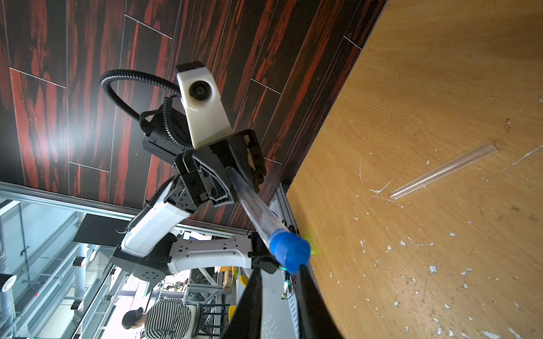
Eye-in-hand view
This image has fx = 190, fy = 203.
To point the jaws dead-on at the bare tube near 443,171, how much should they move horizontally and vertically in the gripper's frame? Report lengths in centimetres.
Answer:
The gripper should go 25.3 cm right and 4.5 cm down.
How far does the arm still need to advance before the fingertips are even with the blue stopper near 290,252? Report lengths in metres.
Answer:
0.009 m ahead.
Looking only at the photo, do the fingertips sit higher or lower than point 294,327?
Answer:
In the photo, the fingertips appear higher than point 294,327.
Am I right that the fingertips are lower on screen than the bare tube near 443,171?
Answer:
Yes.
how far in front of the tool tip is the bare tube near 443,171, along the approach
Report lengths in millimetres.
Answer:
About 194 mm along the axis.
